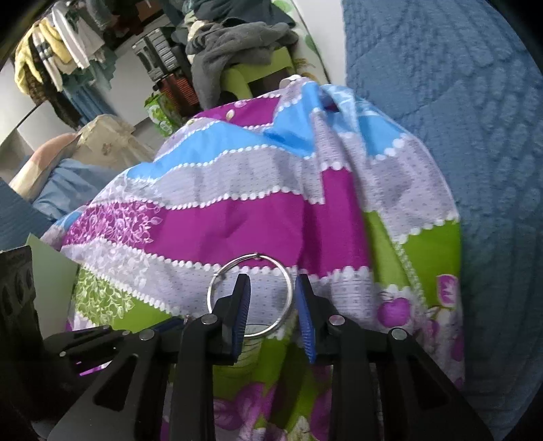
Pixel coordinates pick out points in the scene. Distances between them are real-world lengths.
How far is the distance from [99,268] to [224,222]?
192 mm

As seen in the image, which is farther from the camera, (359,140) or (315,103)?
(315,103)

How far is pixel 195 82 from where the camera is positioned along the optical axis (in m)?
0.530

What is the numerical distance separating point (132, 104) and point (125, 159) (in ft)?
5.685

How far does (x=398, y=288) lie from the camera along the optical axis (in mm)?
92

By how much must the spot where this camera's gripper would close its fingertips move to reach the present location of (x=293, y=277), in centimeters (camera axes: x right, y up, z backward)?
(1.5, 0.2, -0.8)

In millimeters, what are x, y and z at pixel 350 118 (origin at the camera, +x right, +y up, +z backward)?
(55, 74, -121)

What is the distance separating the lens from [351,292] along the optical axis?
0.091m

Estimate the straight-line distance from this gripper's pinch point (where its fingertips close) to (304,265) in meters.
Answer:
0.026

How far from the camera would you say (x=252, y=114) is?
251 mm

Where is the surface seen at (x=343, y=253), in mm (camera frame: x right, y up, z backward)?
(38, -14, -102)

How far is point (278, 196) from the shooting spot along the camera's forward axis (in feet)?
0.558

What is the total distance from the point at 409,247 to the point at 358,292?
0.037 meters

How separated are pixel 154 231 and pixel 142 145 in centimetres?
86.5

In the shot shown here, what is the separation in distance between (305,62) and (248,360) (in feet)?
2.384

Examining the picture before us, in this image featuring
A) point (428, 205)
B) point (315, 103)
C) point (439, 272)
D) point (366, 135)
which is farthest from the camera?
point (315, 103)

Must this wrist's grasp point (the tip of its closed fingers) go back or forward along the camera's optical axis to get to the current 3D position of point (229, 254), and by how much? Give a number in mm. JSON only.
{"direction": "forward", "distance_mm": 36}

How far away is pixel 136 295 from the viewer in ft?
0.555

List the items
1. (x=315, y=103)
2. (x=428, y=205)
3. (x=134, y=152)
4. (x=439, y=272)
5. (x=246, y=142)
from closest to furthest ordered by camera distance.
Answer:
(x=439, y=272), (x=428, y=205), (x=315, y=103), (x=246, y=142), (x=134, y=152)

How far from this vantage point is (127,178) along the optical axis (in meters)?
0.268

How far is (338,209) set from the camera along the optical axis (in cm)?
11.4

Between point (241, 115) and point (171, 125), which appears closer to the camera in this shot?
point (241, 115)

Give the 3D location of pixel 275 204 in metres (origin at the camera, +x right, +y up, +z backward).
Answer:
(0.005, 0.018, -0.168)

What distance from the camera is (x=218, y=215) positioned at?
0.187 m

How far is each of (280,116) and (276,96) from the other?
72 millimetres

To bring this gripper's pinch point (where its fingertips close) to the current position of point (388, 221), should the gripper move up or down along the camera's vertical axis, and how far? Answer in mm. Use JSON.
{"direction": "up", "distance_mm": 40}

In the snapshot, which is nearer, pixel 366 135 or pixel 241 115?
pixel 366 135
